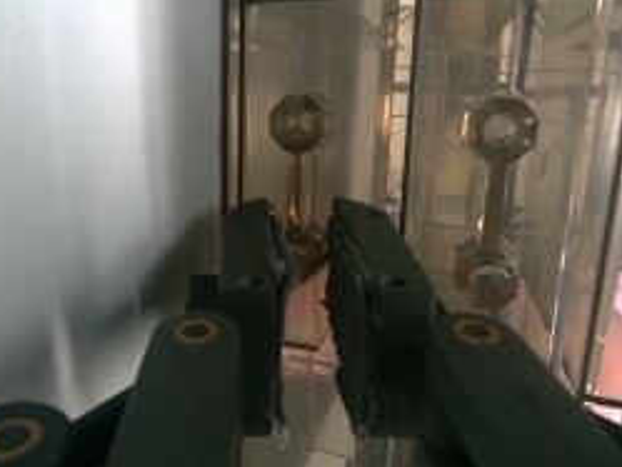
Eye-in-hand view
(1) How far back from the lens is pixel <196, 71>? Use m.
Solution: ~0.096 m
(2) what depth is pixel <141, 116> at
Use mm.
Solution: ~80 mm
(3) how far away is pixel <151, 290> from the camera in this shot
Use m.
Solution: ~0.079 m
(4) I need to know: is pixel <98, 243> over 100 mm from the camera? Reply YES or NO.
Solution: NO
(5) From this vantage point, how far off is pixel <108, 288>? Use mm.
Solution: ~79 mm
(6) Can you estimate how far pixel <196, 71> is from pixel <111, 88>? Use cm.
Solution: ~2.7 cm
